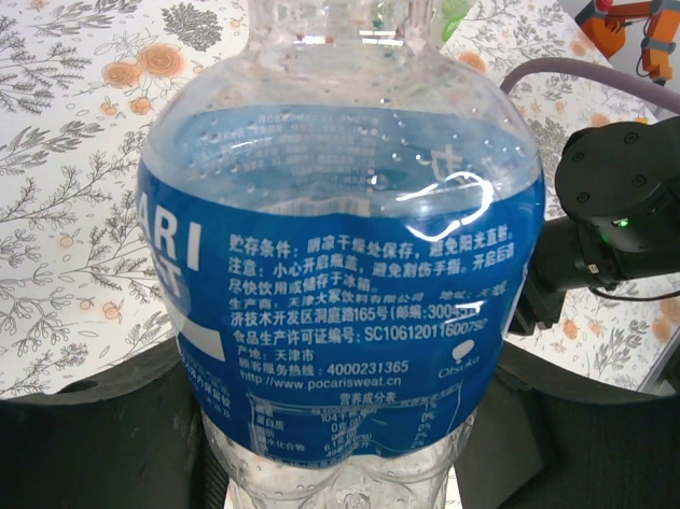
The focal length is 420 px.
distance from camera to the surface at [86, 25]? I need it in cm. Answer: 40.3cm
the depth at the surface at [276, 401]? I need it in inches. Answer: 2.5in
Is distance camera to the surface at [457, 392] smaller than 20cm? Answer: yes
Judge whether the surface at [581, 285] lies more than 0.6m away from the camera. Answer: no
